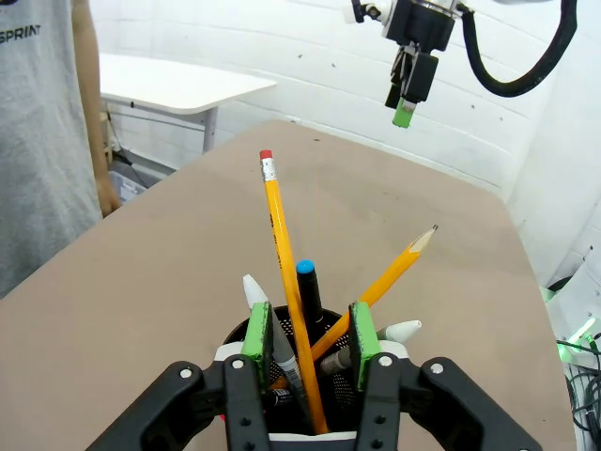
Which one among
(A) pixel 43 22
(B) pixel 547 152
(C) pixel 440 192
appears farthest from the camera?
(B) pixel 547 152

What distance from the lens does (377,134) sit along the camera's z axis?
158.7 centimetres

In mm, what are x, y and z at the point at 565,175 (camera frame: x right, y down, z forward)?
(1317, -271, 1304)

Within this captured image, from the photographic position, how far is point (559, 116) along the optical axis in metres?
1.19

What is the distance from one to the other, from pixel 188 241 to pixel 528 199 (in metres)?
1.68

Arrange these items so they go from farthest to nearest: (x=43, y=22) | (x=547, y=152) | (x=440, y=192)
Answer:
(x=547, y=152) → (x=440, y=192) → (x=43, y=22)

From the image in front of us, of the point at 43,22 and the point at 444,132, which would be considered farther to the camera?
the point at 444,132

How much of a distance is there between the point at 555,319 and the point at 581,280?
3.94 inches

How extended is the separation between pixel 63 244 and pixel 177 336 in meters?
0.24

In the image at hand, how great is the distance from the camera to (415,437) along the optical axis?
0.23 meters

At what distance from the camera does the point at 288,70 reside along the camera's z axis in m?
1.57

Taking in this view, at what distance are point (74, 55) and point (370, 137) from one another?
143.0cm

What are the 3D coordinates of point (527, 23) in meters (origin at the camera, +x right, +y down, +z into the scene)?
(1.008, -0.912, 1.060)

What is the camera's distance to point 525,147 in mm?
1345

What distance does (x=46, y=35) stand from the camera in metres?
0.27

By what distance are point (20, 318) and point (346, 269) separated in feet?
1.14

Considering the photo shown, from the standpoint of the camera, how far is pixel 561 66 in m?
1.08

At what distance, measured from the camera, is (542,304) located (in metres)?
0.40

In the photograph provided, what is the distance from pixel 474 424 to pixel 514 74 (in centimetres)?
164.0

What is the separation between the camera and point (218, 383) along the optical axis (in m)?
0.10

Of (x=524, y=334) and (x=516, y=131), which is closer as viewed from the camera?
(x=524, y=334)

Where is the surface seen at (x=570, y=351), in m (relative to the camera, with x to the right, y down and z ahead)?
(0.531, 0.239, 0.483)

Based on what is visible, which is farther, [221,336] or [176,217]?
[176,217]
